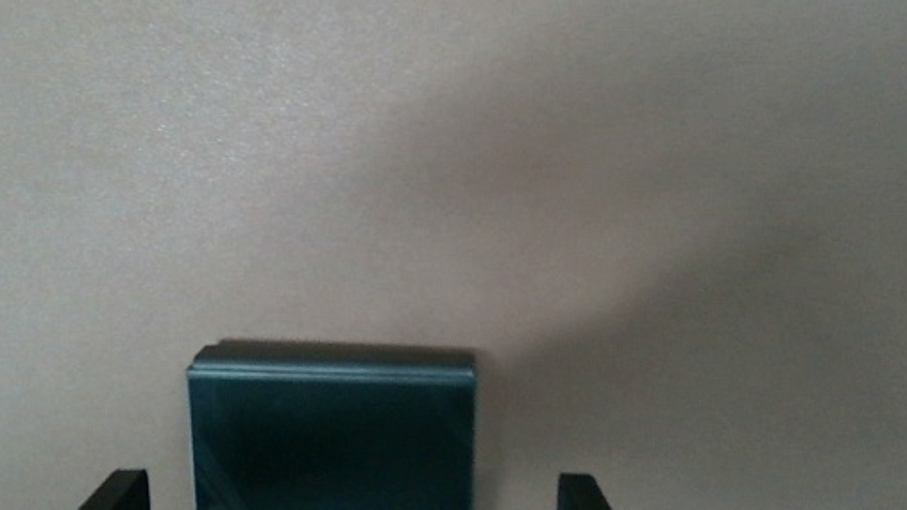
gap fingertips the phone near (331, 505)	22 mm
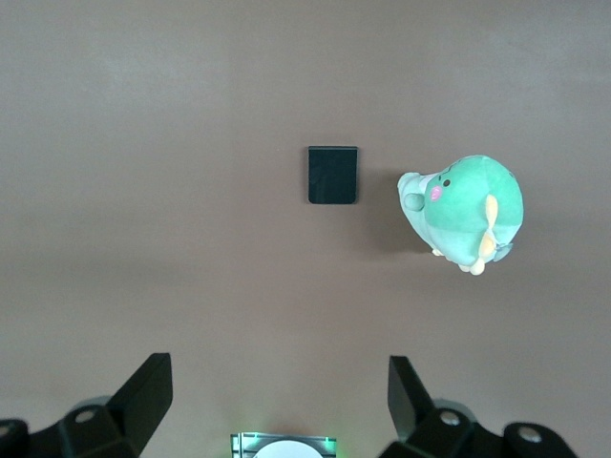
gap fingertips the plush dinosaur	299 mm
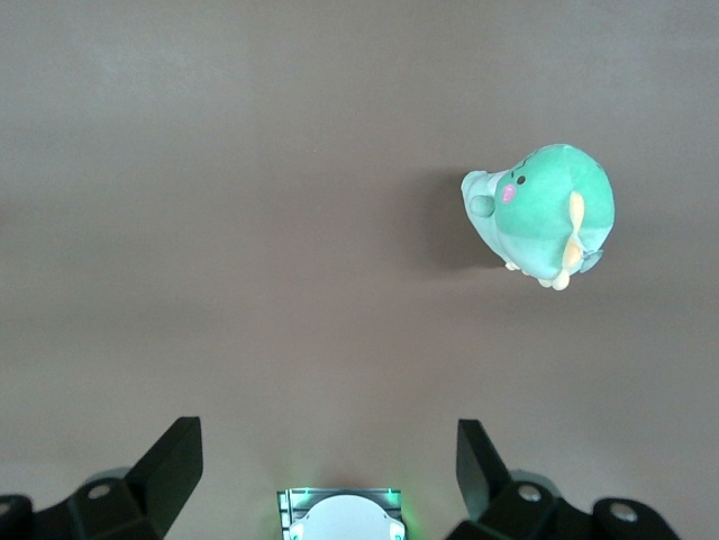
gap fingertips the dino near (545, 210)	296 mm
